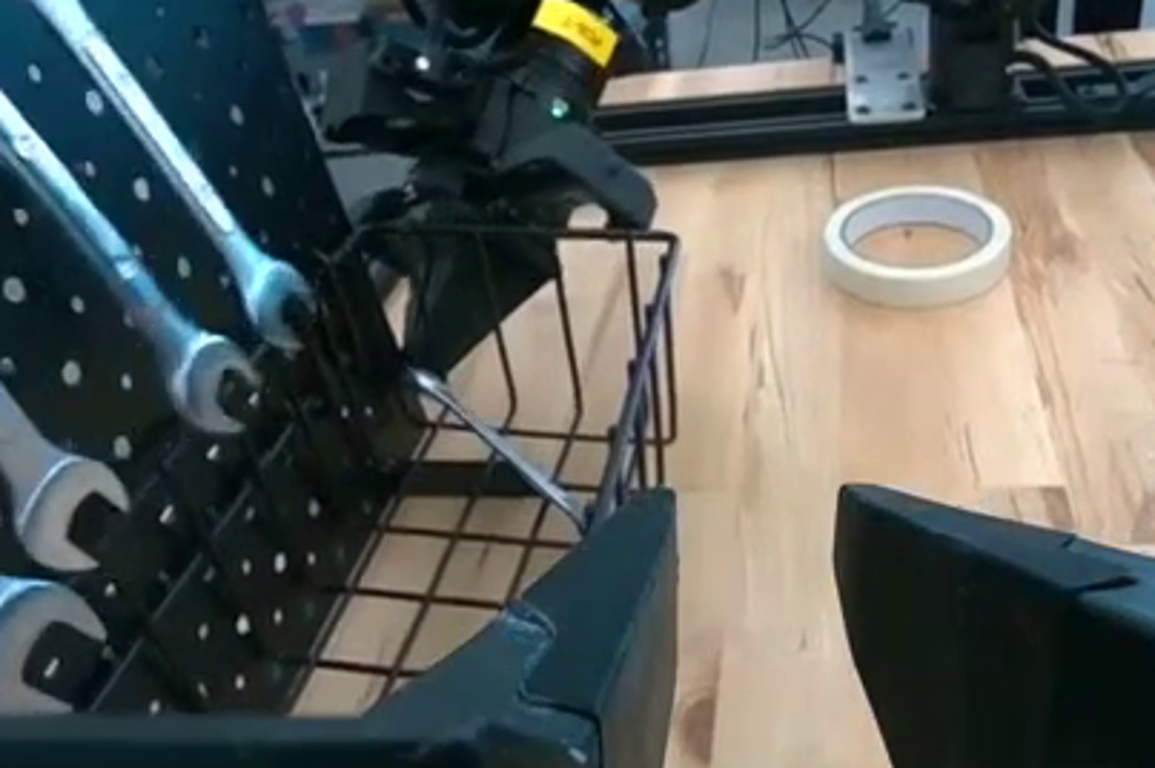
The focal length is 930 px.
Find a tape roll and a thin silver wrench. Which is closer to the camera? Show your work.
Tape roll: pixel (915, 204), depth ≈ 54.7 cm
Thin silver wrench: pixel (55, 477), depth ≈ 22.1 cm
Depths: 22.1 < 54.7
Answer: thin silver wrench
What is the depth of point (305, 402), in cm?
33.7
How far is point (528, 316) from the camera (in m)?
0.531
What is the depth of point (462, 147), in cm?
39.2
